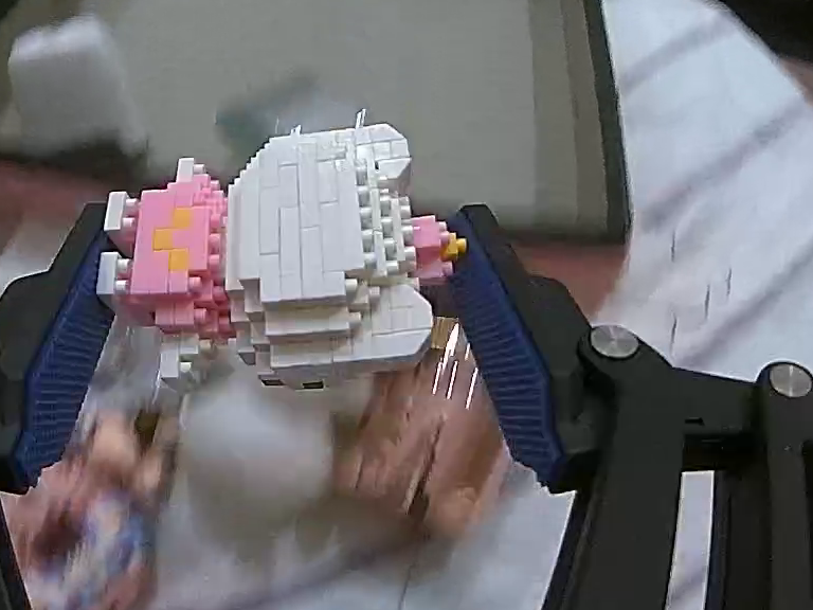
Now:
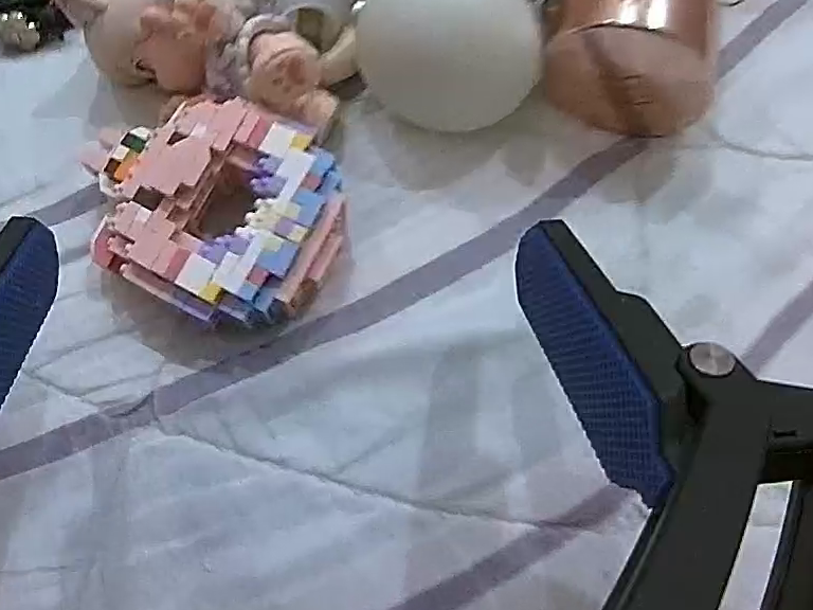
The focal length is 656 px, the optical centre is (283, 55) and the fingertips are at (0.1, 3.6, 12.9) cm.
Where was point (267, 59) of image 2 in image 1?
[96, 458]
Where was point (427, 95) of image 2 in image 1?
[230, 481]
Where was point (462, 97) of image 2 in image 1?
[256, 490]
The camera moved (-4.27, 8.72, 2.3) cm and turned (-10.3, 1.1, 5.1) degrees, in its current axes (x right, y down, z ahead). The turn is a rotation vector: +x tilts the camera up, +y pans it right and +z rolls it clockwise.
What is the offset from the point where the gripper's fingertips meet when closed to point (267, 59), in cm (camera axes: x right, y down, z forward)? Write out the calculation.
Match in image 1: (96, 458)
Lens distortion: too large to triangulate
Depth ≈ 14.9 cm
Right of the camera = (x - centre x) × depth / focal length = (267 - 283) × 14.9 / 656 = -0.4 cm
Down from the camera = (y - centre y) × depth / focal length = (59 - 55) × 14.9 / 656 = 0.1 cm
From the fingertips = (right, down, depth) - fingertips = (-0.4, 0.1, 14.9) - (0.1, 3.6, 12.9) = (-0.5, -3.5, 2.0) cm
Between the fingers? no
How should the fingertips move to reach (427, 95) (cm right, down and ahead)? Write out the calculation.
Match in image 1: (230, 481)
Lens distortion: too large to triangulate
Depth ≈ 15.3 cm
Right of the camera = (x - centre x) × depth / focal length = (427 - 283) × 15.3 / 656 = 3.4 cm
Down from the camera = (y - centre y) × depth / focal length = (95 - 55) × 15.3 / 656 = 0.9 cm
From the fingertips = (right, down, depth) - fingertips = (3.4, 0.9, 15.3) - (0.1, 3.6, 12.9) = (3.3, -2.7, 2.4) cm
Between the fingers? no
